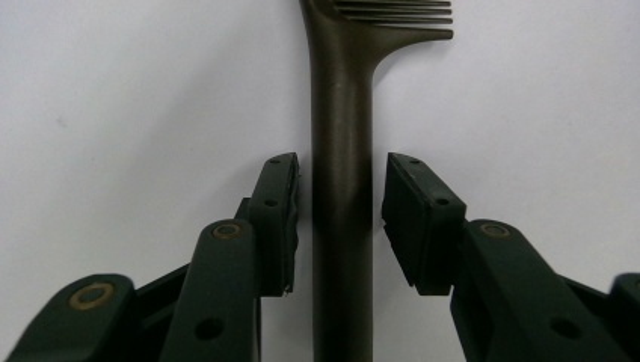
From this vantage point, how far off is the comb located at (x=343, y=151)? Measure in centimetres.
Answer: about 8.8 cm
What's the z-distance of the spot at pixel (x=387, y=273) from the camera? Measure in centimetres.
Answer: about 11.7 cm
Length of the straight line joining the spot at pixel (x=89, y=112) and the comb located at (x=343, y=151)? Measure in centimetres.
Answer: about 8.8 cm
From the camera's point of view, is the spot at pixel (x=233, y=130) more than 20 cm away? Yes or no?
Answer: no
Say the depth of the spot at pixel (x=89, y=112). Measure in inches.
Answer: about 4.3 in
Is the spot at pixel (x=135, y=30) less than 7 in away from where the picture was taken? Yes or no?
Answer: yes
